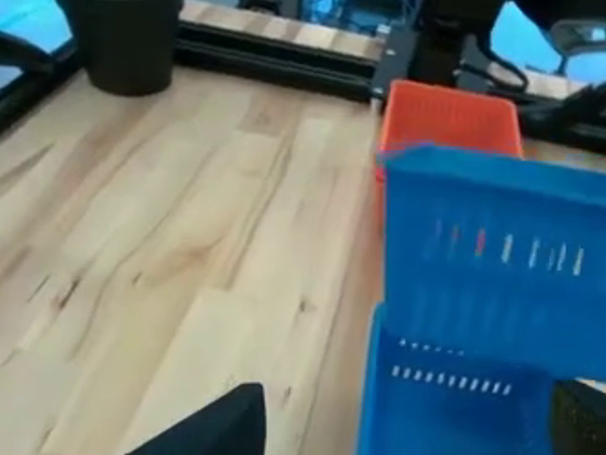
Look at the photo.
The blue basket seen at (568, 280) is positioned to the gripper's right.
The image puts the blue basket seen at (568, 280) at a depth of 16.8 centimeters.
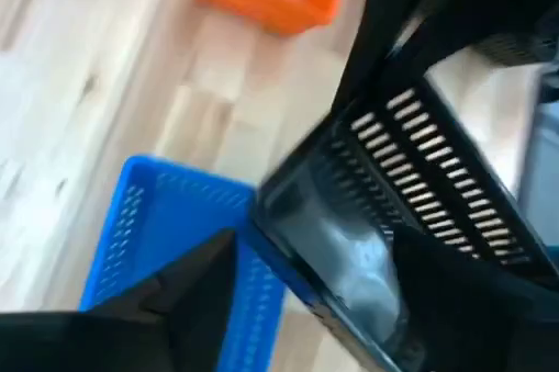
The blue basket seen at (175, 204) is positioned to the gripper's left.
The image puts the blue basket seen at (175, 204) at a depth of 26.6 centimeters.
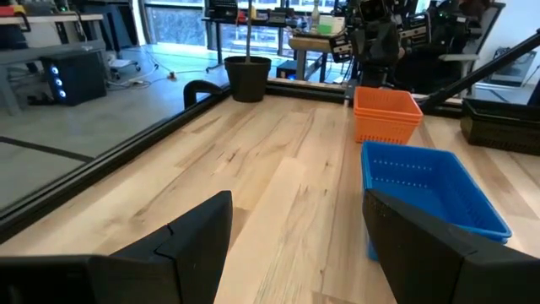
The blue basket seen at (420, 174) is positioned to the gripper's right.
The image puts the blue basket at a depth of 36.3 centimeters.
